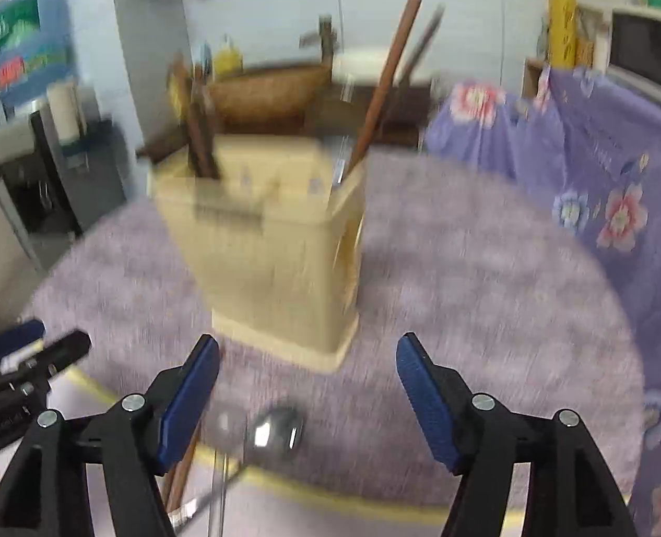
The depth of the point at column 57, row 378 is 0.236 metres.
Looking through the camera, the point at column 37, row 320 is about 0.158 metres away.
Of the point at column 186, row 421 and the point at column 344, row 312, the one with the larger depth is the point at column 344, row 312.
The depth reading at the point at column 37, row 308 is 0.309 metres.
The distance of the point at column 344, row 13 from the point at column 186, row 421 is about 1.200 metres.
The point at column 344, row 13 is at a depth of 0.847 metres.
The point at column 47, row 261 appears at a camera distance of 0.820 metres.
